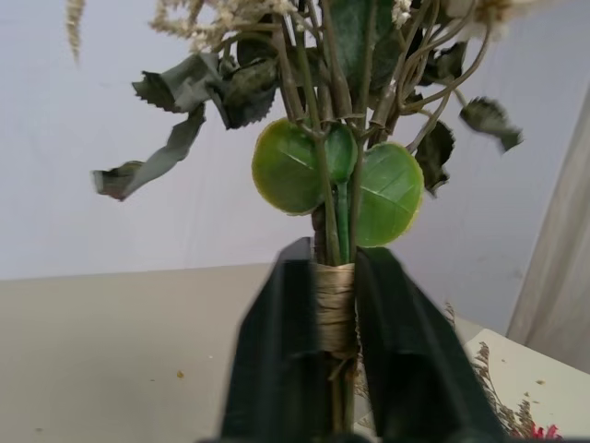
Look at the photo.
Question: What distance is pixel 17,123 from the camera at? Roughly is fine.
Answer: around 0.41 meters

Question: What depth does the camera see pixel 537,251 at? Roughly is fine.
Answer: around 1.13 meters

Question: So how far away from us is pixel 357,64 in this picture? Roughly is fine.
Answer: around 0.09 meters

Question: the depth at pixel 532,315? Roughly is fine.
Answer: around 1.15 meters

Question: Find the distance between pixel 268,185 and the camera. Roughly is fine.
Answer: around 0.10 meters

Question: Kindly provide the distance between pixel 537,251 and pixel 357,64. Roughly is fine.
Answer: around 1.28 meters

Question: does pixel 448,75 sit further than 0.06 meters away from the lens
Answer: yes

